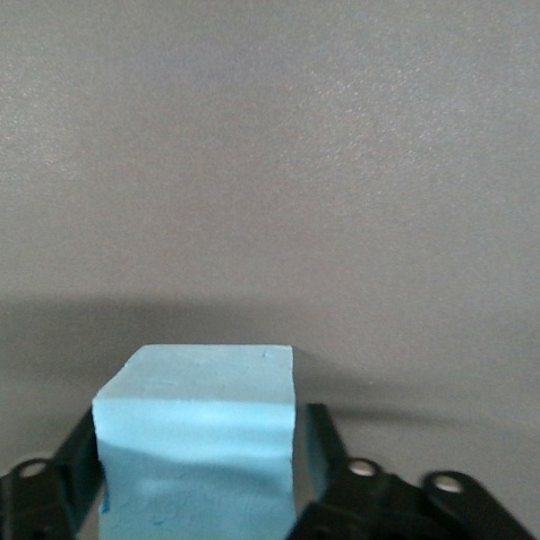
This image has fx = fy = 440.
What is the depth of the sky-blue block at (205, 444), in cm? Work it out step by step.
True span ≈ 5.5 cm
Edges: (97, 444), (291, 444)
Span in the image = 291 − 97 = 194 px
Depth = focal length × true span ÷ span in the image = 440 × 5.5 ÷ 194 = 12.5 cm
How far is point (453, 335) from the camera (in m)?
0.17
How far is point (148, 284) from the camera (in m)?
0.18
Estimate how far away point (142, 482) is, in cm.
12.4
